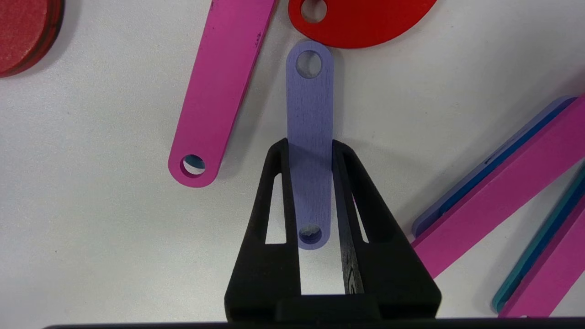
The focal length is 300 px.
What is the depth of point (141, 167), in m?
0.13
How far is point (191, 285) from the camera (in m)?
0.14
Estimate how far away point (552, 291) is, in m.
0.14
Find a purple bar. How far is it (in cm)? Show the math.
Position in the image: (310, 114)
Opposite edges: (309, 40), (309, 249)
Size in the image = 249 - 40 = 209 px
Physical size ≈ 8.5 cm
Depth = focal length × physical size / size in the image = 300 × 8.5 / 209 = 12.2 cm
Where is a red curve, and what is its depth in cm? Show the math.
Position in the image: (360, 23)
Opposite edges: (292, 24), (414, 24)
Size in the image = 414 - 292 = 122 px
Physical size ≈ 4.4 cm
Depth = focal length × physical size / size in the image = 300 × 4.4 / 122 = 10.8 cm
